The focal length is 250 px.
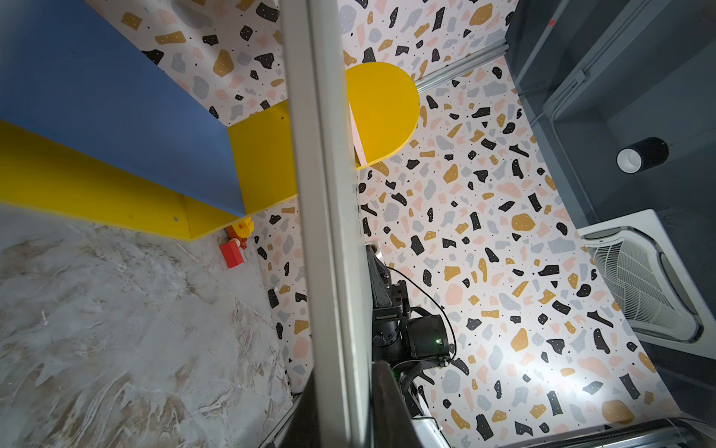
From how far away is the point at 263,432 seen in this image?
550 mm

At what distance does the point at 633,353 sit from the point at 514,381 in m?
0.292

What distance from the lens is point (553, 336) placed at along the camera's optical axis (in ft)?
2.220

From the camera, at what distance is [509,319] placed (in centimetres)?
70.5

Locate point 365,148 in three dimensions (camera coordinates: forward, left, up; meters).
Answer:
(0.466, -0.022, 0.147)

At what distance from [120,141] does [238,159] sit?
238 mm

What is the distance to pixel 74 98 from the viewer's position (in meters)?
0.250

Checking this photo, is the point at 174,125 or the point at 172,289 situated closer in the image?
the point at 174,125

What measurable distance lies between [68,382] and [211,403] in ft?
0.728

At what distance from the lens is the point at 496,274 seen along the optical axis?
0.729 meters

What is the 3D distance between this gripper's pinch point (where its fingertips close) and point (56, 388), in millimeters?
386

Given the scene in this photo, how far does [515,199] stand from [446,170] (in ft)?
0.709

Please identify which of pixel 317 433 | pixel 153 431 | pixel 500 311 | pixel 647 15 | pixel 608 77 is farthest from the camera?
pixel 608 77

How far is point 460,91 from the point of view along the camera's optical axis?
0.790 meters

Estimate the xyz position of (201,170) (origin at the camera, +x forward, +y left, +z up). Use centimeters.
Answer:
(41.3, 24.9, 9.6)

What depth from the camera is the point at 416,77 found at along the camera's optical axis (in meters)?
0.770

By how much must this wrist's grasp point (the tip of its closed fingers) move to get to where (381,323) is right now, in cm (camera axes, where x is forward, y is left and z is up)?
(26.0, -3.9, -6.9)

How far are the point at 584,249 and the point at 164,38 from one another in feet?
3.580

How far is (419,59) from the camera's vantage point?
0.710 m

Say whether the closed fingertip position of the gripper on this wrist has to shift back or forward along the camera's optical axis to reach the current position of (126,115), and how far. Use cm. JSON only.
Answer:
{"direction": "forward", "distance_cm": 20.9}

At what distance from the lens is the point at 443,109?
0.798m

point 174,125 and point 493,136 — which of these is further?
point 493,136

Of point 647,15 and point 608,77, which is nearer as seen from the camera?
point 647,15

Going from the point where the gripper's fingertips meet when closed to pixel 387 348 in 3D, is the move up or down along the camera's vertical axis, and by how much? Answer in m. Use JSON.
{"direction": "down", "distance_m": 0.117}

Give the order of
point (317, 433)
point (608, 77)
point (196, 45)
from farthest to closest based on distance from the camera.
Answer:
point (608, 77), point (196, 45), point (317, 433)

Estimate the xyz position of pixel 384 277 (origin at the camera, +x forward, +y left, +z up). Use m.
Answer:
(0.369, -0.045, -0.061)

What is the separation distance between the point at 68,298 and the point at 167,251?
0.534 ft
